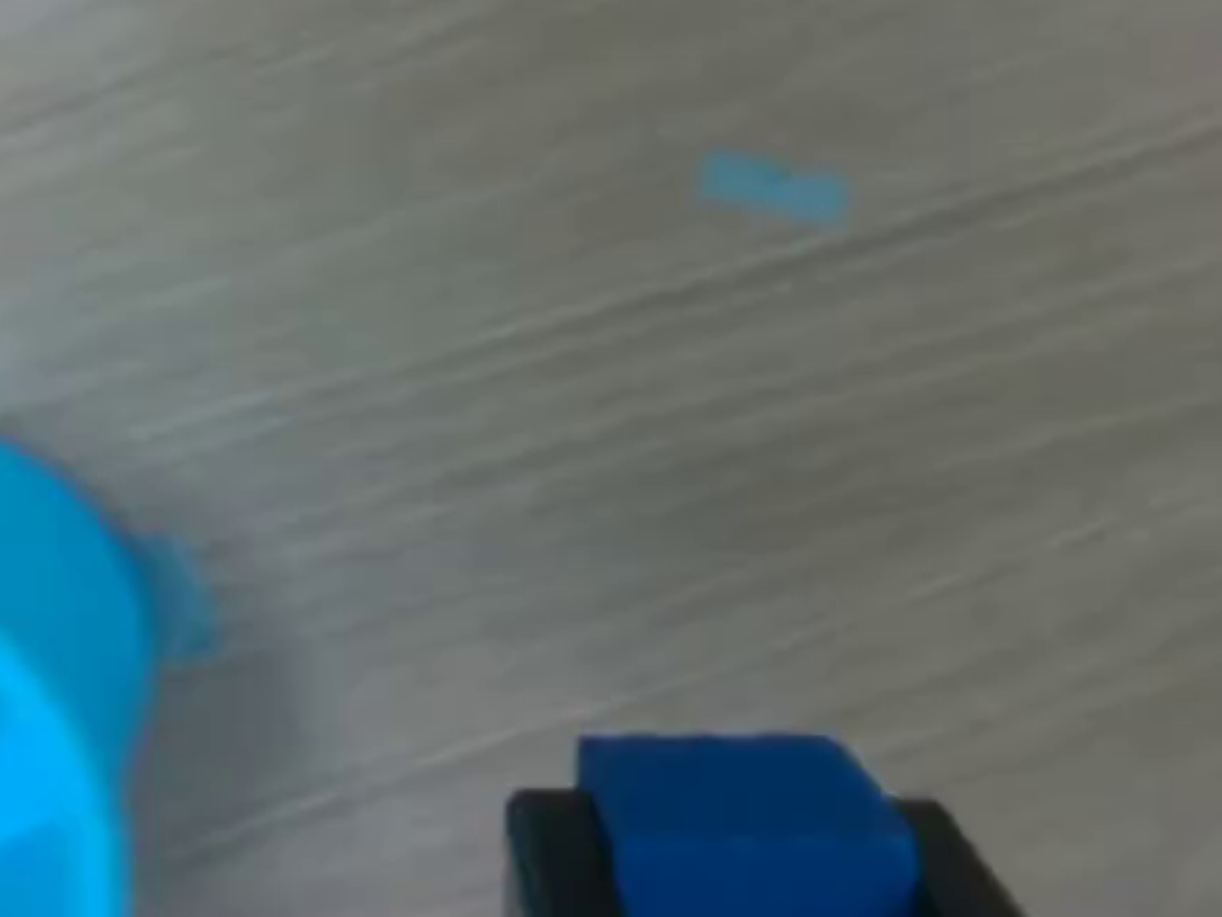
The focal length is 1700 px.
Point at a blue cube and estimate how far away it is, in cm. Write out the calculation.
Pixel: (764, 856)
Opposite edges: (613, 852), (915, 852)
Span in the image = 915 - 613 = 302 px
Physical span ≈ 2.4 cm
Depth = focal length · physical span / span in the image = 1700 · 2.4 / 302 = 13.5 cm
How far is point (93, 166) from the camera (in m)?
0.283
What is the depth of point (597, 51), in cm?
27.4
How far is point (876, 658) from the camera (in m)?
0.300
